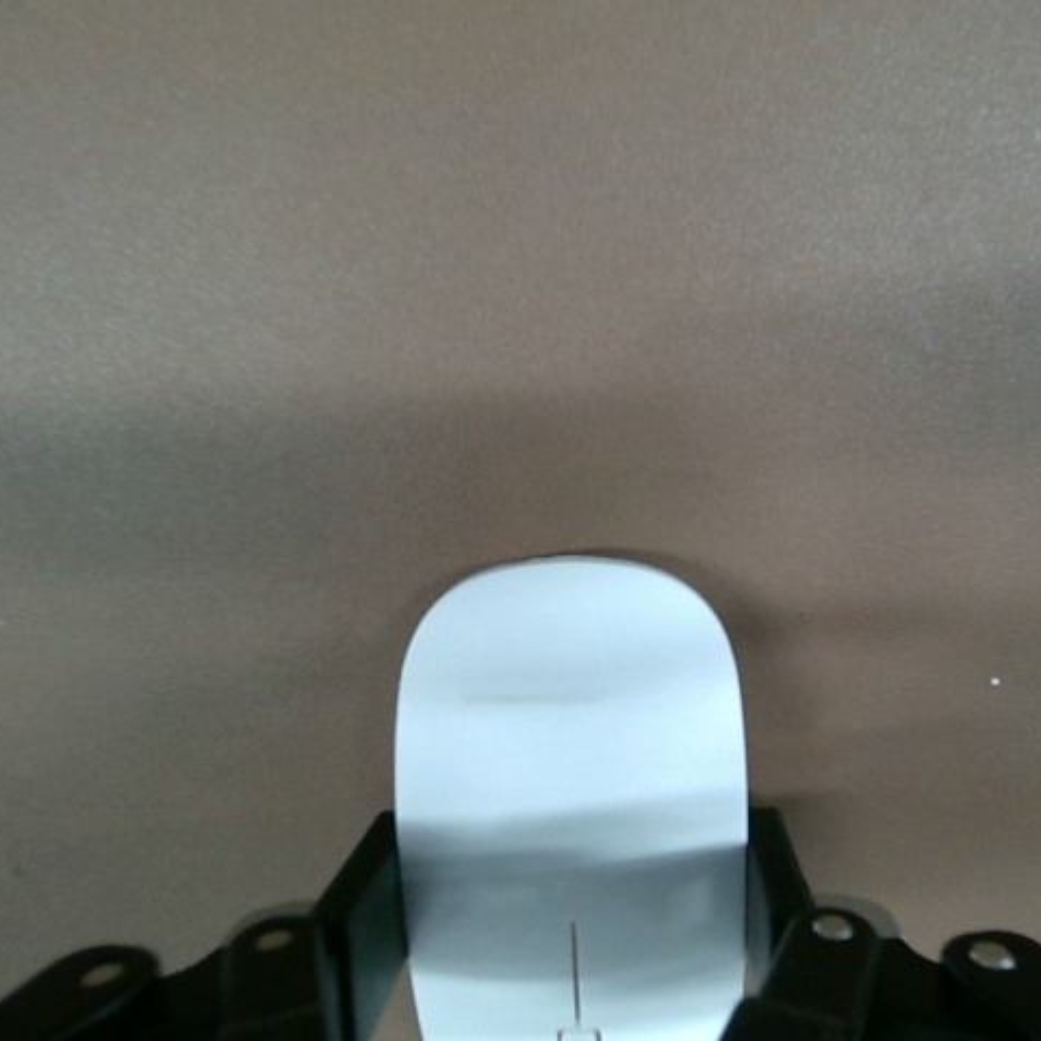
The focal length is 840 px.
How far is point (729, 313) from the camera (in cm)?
13.6
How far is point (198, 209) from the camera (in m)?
0.13
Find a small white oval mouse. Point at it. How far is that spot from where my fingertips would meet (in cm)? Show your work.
Where the fingertips would meet: pixel (580, 847), depth ≈ 16.4 cm
Small white oval mouse: pixel (571, 757), depth ≈ 14.0 cm
Ahead = object depth − fingertip depth = 14.0 − 16.4 = -2.4 cm
Right of the fingertips ≈ 0.0 cm
Down from the fingertips ≈ -2.4 cm
Total distance = √(ahead² + right² + down²) = √((-2.4)² + 0.0² + (-2.4)²) = 3.4 cm
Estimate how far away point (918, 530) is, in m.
0.14
